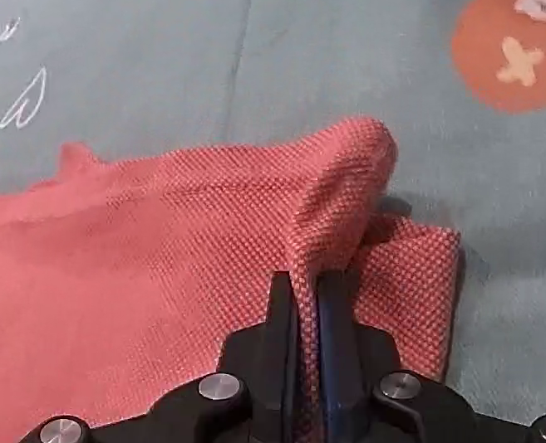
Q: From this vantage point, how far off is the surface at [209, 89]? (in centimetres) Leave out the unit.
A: 21.3
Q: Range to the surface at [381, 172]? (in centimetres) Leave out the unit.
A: 13.6
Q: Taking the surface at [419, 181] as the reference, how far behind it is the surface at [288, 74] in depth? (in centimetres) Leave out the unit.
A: 5.0
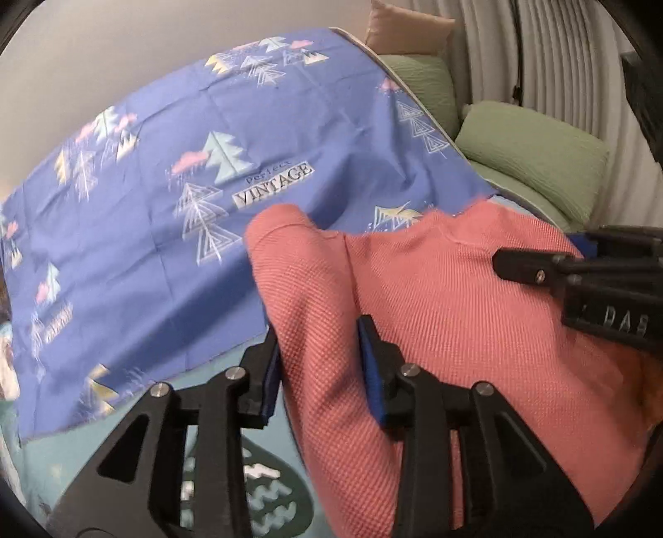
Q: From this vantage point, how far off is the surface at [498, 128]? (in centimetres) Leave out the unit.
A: 61.8
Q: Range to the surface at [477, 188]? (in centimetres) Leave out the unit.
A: 52.1
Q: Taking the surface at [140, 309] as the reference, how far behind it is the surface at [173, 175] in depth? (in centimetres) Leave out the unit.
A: 13.5
